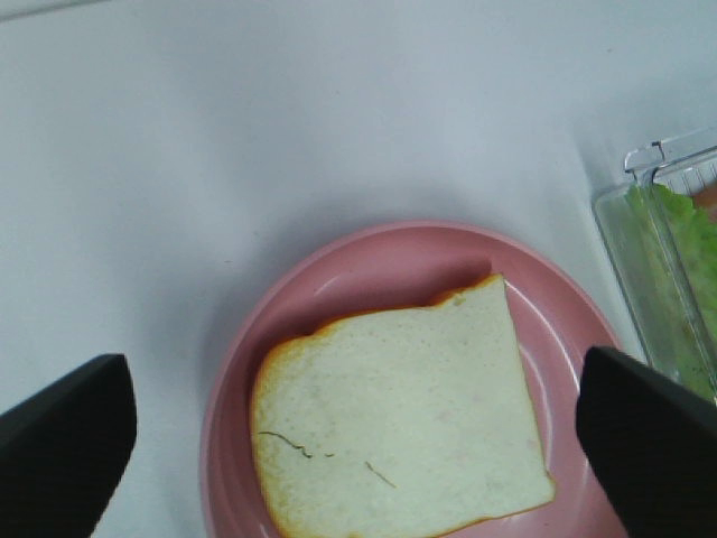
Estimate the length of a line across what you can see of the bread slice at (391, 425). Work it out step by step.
Actual span ≈ 13.0 cm
Edges: (255, 464), (525, 388)
Apparent span = sqrt((525 - 255)^2 + (464 - 388)^2) = 280 px
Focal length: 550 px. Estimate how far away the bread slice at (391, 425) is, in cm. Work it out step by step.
Depth = focal length * actual span / apparent span = 550 * 13.0 / 280 = 25.5 cm
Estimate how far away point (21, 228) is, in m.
0.243
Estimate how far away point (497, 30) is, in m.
0.308
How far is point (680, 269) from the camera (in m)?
0.266
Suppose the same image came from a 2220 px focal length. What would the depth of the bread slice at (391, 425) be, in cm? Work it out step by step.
Depth = focal length * actual span / apparent span = 2220 * 13.0 / 280 = 103.1 cm
